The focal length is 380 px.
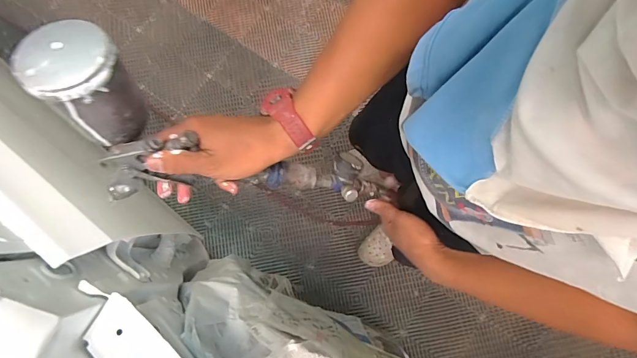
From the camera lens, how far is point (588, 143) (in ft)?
0.67

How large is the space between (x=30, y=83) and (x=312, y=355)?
59.5 centimetres

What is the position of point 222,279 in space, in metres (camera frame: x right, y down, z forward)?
(-0.208, 0.218, 0.820)

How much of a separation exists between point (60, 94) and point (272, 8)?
1539 millimetres

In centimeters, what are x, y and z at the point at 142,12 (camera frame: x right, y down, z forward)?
(-77.7, -73.4, 166.7)

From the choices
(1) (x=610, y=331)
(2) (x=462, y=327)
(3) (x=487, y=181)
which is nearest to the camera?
(3) (x=487, y=181)

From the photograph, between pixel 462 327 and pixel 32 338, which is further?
pixel 462 327

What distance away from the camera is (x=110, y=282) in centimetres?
56.2

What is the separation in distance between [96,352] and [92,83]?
15.29 inches

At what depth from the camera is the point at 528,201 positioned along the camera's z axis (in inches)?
10.96

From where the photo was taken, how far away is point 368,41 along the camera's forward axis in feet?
1.22

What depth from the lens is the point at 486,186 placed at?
1.045ft

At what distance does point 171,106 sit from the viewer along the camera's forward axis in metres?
1.57

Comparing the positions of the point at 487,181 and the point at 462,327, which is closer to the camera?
the point at 487,181

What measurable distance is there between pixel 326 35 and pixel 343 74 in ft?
4.49

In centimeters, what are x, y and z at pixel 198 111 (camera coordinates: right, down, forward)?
(-50.6, -28.4, 158.7)

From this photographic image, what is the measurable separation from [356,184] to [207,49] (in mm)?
1325

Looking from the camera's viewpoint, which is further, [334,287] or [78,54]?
[334,287]

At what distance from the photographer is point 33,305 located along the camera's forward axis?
439 millimetres

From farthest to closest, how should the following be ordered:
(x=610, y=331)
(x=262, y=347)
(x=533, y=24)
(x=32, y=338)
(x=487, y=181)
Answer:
(x=262, y=347), (x=32, y=338), (x=610, y=331), (x=487, y=181), (x=533, y=24)

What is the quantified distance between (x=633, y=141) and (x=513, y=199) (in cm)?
10.2

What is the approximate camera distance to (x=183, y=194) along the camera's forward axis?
451mm

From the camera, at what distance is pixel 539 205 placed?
0.876 ft
